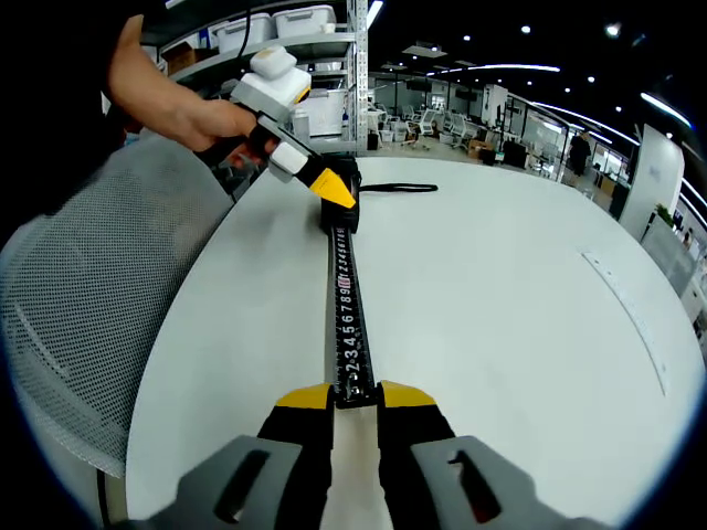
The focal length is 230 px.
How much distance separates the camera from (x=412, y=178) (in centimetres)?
44.0

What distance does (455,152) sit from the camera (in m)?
4.131

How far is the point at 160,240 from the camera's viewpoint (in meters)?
0.217

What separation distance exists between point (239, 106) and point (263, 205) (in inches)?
7.43

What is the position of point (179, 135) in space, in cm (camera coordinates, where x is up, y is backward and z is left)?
(14.8, -16.3, 19.1)

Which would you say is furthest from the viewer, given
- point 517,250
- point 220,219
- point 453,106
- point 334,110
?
point 453,106

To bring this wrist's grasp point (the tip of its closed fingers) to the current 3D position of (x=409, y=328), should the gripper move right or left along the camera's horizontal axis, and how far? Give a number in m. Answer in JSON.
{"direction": "right", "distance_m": 0.037}

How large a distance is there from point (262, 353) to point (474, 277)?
21.0 cm

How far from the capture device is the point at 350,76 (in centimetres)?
119.7

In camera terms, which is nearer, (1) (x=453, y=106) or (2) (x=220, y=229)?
(2) (x=220, y=229)

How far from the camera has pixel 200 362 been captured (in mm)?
147

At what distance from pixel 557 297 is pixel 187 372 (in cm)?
37.3

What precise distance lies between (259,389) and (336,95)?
1.247 m

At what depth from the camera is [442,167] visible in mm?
526

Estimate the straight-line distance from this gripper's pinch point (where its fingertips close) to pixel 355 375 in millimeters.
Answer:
6

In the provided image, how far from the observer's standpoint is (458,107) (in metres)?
4.636

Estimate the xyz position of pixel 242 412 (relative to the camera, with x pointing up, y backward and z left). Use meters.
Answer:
(-0.094, -0.123, 0.077)

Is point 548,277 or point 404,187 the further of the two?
point 404,187

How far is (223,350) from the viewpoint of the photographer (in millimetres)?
158

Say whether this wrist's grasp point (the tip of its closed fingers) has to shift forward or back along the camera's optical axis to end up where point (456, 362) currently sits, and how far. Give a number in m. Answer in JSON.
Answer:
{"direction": "forward", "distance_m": 0.027}

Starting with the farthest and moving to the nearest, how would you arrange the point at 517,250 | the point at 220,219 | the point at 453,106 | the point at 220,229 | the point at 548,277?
the point at 453,106 → the point at 220,219 → the point at 220,229 → the point at 517,250 → the point at 548,277

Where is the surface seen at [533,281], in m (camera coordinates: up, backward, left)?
(-0.009, -0.215, -0.203)

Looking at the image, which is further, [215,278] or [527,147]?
[527,147]

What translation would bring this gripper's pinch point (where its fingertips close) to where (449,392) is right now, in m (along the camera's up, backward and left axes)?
(-0.020, -0.010, -0.058)

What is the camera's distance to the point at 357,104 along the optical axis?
2.705ft

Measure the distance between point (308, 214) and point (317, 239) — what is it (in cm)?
6.7

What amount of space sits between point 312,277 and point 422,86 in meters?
6.560
